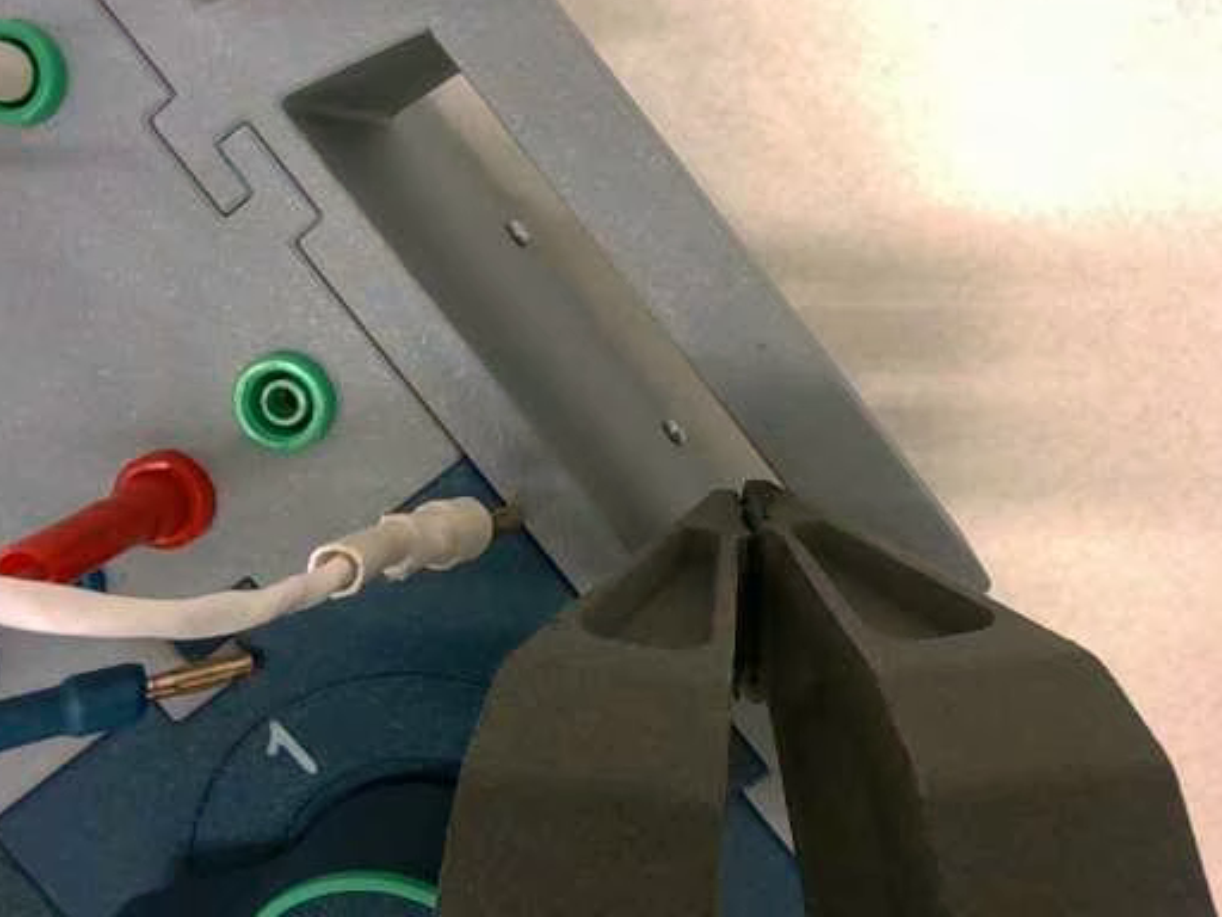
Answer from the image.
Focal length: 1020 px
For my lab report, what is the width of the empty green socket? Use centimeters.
1.4 centimeters

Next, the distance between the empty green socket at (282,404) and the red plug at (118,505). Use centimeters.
2.4 centimeters

